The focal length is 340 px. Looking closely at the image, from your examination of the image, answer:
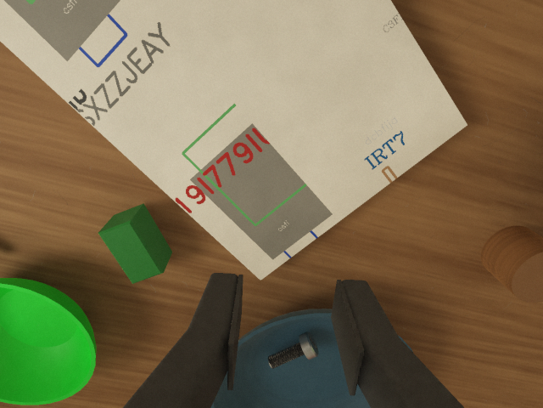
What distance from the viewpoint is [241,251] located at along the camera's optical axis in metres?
0.223

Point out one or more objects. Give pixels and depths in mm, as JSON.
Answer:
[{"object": "bolt", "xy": [295, 351], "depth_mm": 261}, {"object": "bowl", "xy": [42, 343], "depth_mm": 264}, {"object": "book", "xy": [245, 104], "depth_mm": 186}, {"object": "block", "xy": [137, 243], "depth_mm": 206}]

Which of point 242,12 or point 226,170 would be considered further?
point 226,170

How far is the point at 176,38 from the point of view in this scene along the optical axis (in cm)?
17.2

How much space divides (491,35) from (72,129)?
0.249 meters

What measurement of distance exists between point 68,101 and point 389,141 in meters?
0.177

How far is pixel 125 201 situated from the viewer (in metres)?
0.224

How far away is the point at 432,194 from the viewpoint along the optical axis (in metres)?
0.231

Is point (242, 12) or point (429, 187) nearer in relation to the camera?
point (242, 12)

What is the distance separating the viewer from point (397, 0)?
7.26 inches

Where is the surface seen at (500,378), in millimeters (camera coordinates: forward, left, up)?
(306, -205, -156)

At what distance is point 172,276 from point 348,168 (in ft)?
0.479

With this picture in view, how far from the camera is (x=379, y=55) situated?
0.179 m

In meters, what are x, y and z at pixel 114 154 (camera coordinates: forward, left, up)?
(0.212, 0.097, 0.031)

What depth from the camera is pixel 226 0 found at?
0.166 metres

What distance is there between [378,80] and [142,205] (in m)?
0.161

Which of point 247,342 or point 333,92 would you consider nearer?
point 333,92

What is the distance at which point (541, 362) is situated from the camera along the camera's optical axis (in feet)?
0.984
